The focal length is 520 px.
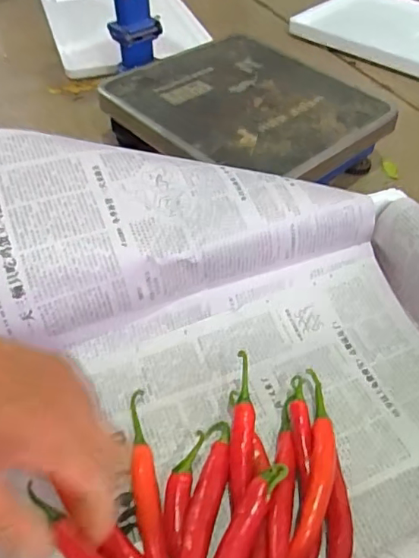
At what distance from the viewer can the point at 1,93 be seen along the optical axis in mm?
910

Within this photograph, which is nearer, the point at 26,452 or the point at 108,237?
the point at 26,452

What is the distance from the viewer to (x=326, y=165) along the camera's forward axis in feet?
2.057

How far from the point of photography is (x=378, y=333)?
1.739 ft

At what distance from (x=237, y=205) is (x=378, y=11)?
84.1cm

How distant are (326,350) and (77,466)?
0.970 feet

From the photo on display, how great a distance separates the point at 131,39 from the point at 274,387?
0.619 metres

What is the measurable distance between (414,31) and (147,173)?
0.823m

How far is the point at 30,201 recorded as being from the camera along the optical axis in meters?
0.481

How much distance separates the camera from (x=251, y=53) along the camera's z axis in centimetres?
80.4

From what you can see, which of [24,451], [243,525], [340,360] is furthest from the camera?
[340,360]

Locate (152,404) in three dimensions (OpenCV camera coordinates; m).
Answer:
(-0.050, 0.111, 0.489)

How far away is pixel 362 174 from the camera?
756 millimetres

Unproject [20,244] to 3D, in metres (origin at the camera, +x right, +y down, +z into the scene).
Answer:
(-0.161, -0.031, 0.461)

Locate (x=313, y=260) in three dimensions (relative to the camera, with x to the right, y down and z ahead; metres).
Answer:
(0.111, -0.021, 0.551)

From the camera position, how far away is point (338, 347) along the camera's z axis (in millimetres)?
523

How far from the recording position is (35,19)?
1.090 meters

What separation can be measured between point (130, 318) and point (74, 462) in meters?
0.242

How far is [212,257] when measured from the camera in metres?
0.497

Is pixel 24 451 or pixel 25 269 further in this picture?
pixel 25 269

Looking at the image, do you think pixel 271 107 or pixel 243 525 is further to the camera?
pixel 271 107

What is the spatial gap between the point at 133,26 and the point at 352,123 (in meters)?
0.393

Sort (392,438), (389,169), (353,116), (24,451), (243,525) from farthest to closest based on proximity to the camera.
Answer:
(389,169)
(353,116)
(392,438)
(243,525)
(24,451)
